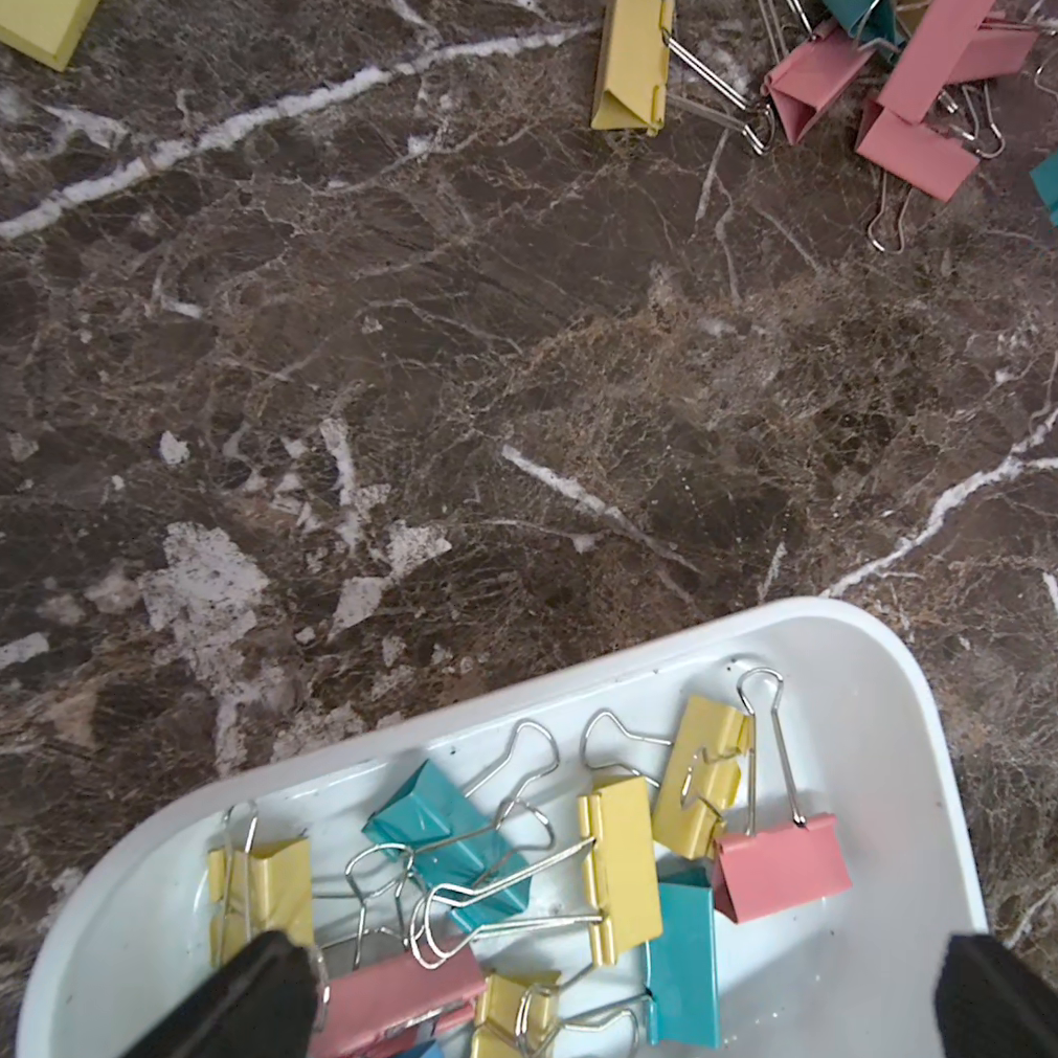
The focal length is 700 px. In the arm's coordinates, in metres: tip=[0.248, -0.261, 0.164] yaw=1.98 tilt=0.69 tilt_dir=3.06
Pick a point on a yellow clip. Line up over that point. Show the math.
Yellow clip: at (622, 884)
Where the gripper would land: (467, 795)
Gap right in the picture ≈ 0.050 m
Gap up in the picture ≈ -0.028 m
Picture right, in the arm's axes = (cos(yaw), sin(yaw)) = (cos(1.98), sin(1.98)) = (-0.398, 0.917)
Picture up, in the arm's axes = (-sin(yaw), cos(yaw)) = (-0.917, -0.398)
Move = gap right * picture right + gap up * picture up = 0.050 * (-0.398, 0.917) + (-0.028) * (-0.917, -0.398) = (0.006, 0.057) m
Target = tip + move = (0.248, -0.261) + (0.006, 0.057) = (0.254, -0.204) m
Distance to move = sqrt(0.006^2 + 0.057^2) = 0.057 m
Already lined up (within 0.02 m)? 0.057 >= 0.02, so no
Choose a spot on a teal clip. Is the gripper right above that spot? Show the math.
Teal clip: at (684, 1020)
Where the gripper would land: (467, 795)
Gap right in the picture ≈ 0.075 m
Gap up in the picture ≈ -0.075 m
Picture right, in the arm's axes = (cos(yaw), sin(yaw)) = (cos(1.98), sin(1.98)) = (-0.398, 0.917)
Picture up, in the arm's axes = (-sin(yaw), cos(yaw)) = (-0.917, -0.398)
Move = gap right * picture right + gap up * picture up = 0.075 * (-0.398, 0.917) + (-0.075) * (-0.917, -0.398) = (0.039, 0.099) m
Target = tip + move = (0.248, -0.261) + (0.039, 0.099) = (0.287, -0.162) m
Distance to move = sqrt(0.039^2 + 0.099^2) = 0.106 m
Lined up (within 0.02 m)? 0.106 >= 0.02, so no
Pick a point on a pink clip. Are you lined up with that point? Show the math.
Pink clip: at (810, 79)
Where the gripper would land: (467, 795)
Gap right in the picture ≈ 0.130 m
Gap up in the picture ≈ 0.260 m
Picture right, in the arm's axes = (cos(yaw), sin(yaw)) = (cos(1.98), sin(1.98)) = (-0.398, 0.917)
Picture up, in the arm's axes = (-sin(yaw), cos(yaw)) = (-0.917, -0.398)
Move = gap right * picture right + gap up * picture up = 0.130 * (-0.398, 0.917) + 0.260 * (-0.917, -0.398) = (-0.290, 0.016) m
Target = tip + move = (0.248, -0.261) + (-0.290, 0.016) = (-0.042, -0.245) m
Distance to move = sqrt((-0.290)^2 + 0.016^2) = 0.290 m
Lined up (within 0.02 m)? 0.290 >= 0.02, so no
